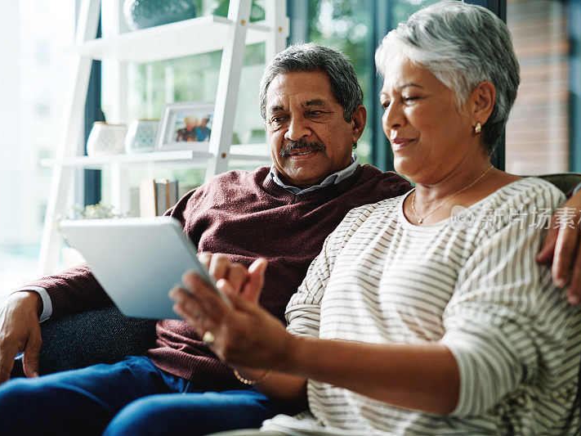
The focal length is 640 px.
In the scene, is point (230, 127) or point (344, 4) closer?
point (230, 127)

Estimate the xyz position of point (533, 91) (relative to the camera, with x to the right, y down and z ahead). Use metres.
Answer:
(1.96, -1.02, 5.09)

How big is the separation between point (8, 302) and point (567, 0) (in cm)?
502

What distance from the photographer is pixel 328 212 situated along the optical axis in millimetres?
1536

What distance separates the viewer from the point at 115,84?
278cm

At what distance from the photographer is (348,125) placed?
1.64 metres

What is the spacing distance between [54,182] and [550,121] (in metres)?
3.95

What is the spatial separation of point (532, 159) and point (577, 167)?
1.14ft

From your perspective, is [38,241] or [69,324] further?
[38,241]

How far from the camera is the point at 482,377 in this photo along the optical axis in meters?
0.90

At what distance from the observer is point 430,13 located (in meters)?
1.17

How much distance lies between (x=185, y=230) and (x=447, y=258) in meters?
0.86

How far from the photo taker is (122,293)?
1.27 metres

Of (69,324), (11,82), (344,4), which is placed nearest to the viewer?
(69,324)

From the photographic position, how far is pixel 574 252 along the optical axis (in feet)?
3.21

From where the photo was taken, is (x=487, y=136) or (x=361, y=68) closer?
(x=487, y=136)

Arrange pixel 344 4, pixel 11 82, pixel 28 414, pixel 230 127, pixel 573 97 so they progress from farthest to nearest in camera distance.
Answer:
pixel 573 97 > pixel 344 4 > pixel 11 82 > pixel 230 127 > pixel 28 414

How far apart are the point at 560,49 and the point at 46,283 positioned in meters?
4.72

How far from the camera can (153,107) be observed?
332cm

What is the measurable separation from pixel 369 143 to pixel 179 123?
1.50 m

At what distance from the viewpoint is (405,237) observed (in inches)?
46.3

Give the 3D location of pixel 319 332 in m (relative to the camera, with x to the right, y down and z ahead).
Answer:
(0.06, 0.22, 1.23)

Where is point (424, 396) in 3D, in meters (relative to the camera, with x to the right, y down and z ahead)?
(0.19, 0.26, 0.91)
